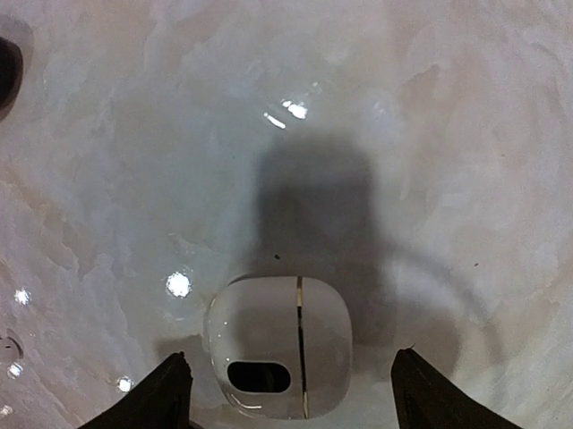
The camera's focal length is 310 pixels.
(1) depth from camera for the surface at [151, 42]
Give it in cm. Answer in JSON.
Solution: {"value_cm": 8.7}
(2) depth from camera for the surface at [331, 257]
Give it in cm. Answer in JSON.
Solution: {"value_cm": 9.7}
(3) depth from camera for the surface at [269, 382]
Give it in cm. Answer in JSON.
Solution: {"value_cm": 8.0}
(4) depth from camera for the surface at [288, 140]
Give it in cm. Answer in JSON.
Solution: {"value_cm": 9.1}
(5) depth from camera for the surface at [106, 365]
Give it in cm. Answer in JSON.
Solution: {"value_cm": 11.1}
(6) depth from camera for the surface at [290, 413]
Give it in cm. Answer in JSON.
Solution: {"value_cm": 8.3}
